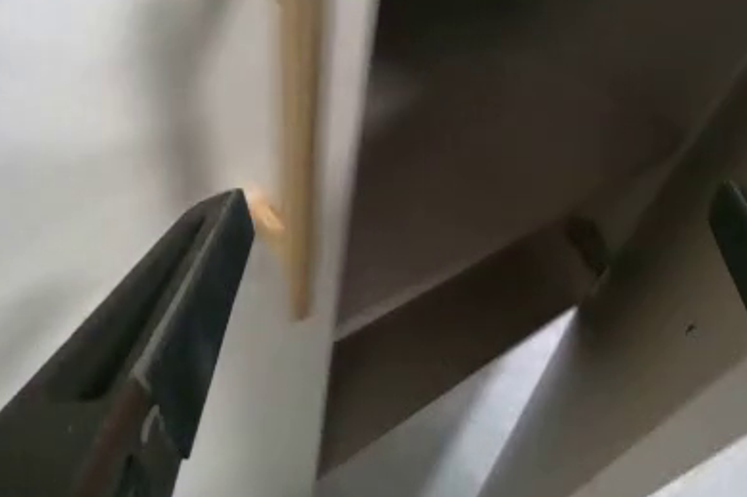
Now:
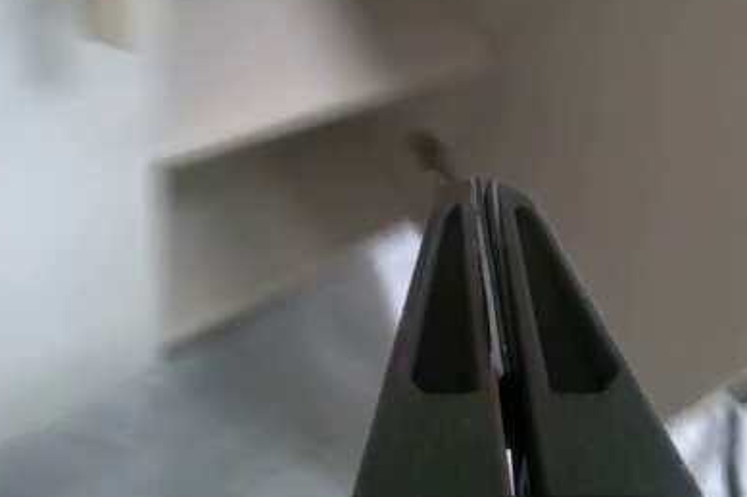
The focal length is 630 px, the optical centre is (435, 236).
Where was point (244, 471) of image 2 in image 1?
out of view
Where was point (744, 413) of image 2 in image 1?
out of view
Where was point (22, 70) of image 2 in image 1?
hidden
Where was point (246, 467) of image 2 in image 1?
out of view
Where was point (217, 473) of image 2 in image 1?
out of view
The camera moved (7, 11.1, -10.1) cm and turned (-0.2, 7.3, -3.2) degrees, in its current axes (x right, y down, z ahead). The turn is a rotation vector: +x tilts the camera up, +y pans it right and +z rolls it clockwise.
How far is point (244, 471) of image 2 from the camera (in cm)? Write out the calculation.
Same point in image 1: out of view, so can't triangulate
Depth ≈ 72.3 cm
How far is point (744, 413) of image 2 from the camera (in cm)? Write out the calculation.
Same point in image 1: out of view, so can't triangulate
Depth ≈ 100.5 cm
